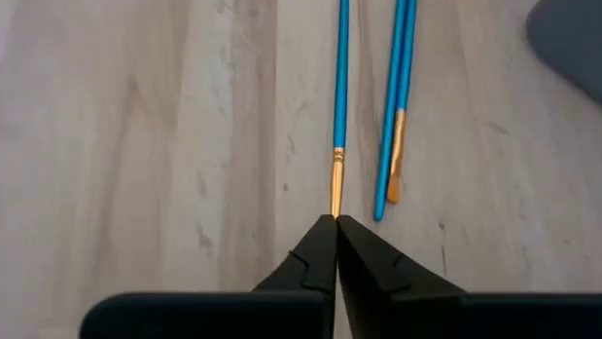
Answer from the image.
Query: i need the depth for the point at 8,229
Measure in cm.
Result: 11.9 cm
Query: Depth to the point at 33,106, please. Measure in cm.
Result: 13.1 cm
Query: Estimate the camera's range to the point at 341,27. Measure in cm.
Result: 13.8 cm
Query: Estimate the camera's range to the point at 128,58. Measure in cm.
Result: 13.7 cm
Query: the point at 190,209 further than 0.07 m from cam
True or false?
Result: True
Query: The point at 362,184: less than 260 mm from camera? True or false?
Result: True
